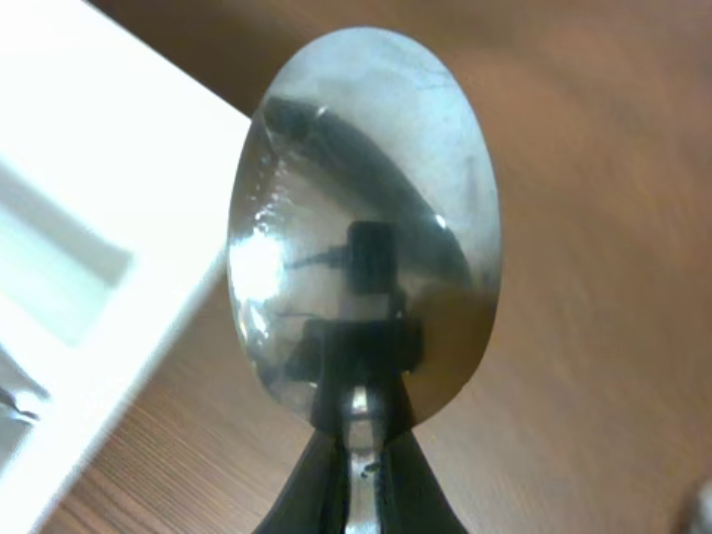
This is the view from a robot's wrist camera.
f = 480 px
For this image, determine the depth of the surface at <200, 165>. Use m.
Roughly 0.183 m.
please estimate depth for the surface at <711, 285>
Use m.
Roughly 0.215 m.
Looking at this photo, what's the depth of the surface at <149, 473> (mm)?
Roughly 238 mm.
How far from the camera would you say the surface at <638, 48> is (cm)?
Roughly 21.6 cm.
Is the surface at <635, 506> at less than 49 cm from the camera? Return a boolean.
True
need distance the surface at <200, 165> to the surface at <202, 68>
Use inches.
Roughly 3.0 in.
